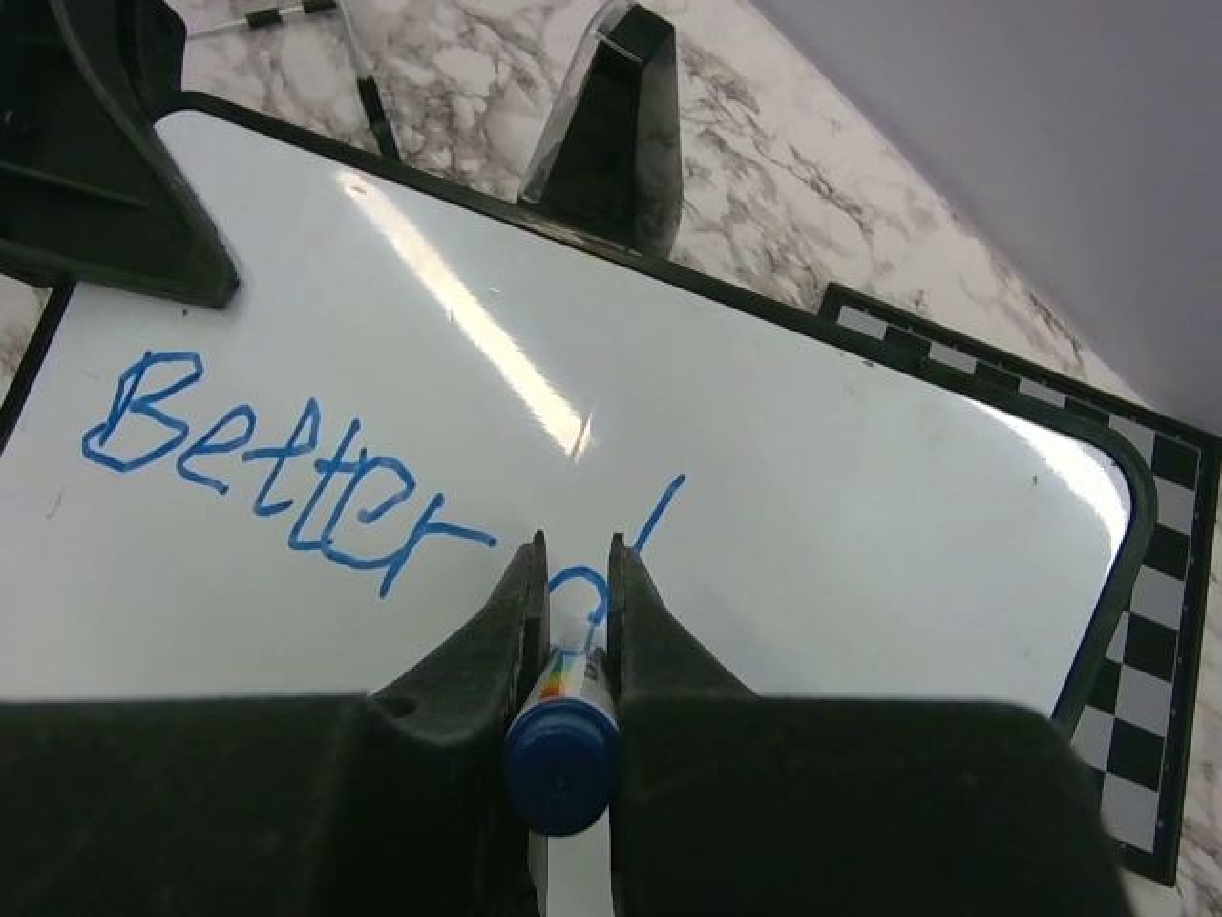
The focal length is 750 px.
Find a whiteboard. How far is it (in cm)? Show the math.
Pixel: (235, 486)
Endpoints: (26, 403), (1019, 416)
Size in pixels = sqrt((1019 - 26)^2 + (416 - 403)^2) = 993 px
Real size: about 28.0 cm
Distance = focal length * real size / size in pixels = 750 * 28.0 / 993 = 21.1 cm
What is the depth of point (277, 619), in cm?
20.1
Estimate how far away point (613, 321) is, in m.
0.20
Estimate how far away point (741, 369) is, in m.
0.20
